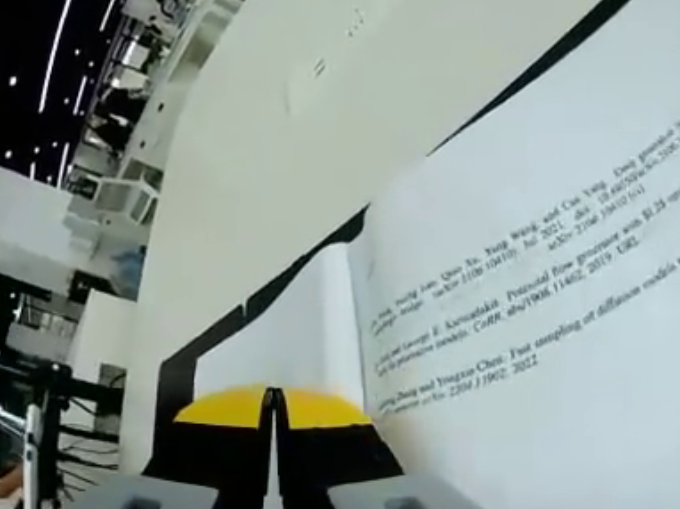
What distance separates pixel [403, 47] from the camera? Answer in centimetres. 17.9 centimeters
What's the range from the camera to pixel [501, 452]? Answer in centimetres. 7.8 centimeters
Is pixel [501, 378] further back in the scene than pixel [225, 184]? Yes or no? no
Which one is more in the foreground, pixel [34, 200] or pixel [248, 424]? pixel [248, 424]
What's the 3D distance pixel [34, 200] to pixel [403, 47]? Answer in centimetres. 471.9 centimeters
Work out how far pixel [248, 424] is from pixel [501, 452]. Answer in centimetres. 6.3 centimeters
